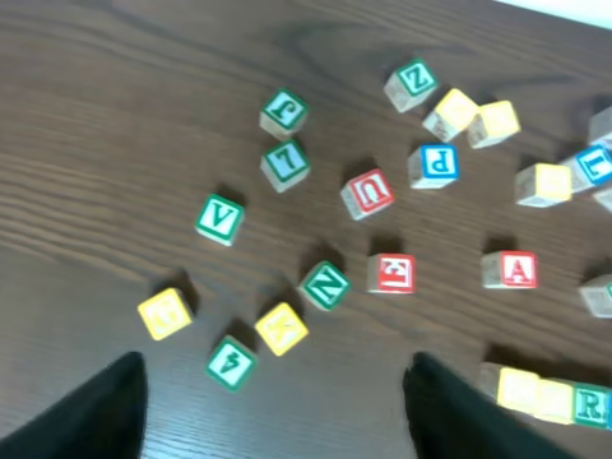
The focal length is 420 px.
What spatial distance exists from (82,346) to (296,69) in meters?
0.308

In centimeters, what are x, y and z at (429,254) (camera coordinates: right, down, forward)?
(10.8, 2.2, 37.8)

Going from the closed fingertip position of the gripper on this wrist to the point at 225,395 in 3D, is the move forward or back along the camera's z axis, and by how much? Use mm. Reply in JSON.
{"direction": "forward", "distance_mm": 236}

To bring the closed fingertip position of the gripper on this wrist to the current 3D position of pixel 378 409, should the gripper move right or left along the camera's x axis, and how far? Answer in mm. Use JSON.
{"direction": "right", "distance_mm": 67}

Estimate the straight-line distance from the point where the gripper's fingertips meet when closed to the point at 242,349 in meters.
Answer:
0.227

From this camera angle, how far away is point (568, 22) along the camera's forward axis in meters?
0.446

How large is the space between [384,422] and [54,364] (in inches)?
10.73

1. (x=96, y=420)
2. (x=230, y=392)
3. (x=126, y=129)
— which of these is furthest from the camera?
(x=126, y=129)

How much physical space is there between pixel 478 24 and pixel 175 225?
36.0 centimetres

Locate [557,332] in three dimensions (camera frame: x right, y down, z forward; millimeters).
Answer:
(222, 91, 383)

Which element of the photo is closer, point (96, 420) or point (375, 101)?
point (96, 420)

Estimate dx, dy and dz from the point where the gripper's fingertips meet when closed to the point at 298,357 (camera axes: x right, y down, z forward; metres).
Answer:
(0.002, 0.073, 0.250)

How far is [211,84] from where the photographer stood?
0.376m

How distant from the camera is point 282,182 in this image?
34.1 centimetres

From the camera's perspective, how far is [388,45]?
0.411 m

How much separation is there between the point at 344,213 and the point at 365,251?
0.038m

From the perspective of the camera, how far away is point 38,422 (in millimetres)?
60

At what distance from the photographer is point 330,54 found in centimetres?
40.0

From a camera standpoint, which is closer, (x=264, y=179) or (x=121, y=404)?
(x=121, y=404)

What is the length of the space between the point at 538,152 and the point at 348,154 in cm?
18.6

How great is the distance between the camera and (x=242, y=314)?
0.344 m

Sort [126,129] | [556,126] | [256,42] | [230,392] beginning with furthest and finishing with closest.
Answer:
[556,126] → [256,42] → [126,129] → [230,392]

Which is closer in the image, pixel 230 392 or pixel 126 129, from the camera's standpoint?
pixel 230 392

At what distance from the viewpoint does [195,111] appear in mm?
370

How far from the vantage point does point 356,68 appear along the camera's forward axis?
401mm

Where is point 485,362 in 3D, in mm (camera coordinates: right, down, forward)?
(153, 115, 367)
